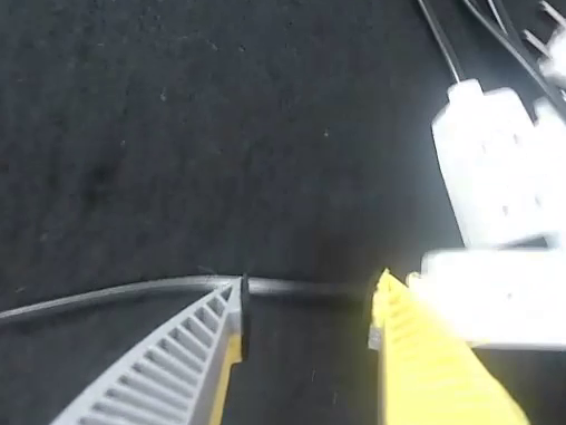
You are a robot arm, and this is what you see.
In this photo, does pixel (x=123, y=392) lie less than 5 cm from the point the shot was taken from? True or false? false
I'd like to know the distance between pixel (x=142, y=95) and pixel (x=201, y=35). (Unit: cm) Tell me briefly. ~2.9 cm
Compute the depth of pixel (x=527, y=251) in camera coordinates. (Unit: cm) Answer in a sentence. I'd say 16.4 cm.
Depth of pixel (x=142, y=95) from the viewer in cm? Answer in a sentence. It's 17.4 cm away.
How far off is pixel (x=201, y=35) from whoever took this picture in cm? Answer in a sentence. It's roughly 17.9 cm from the lens.
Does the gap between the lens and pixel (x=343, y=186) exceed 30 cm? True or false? false
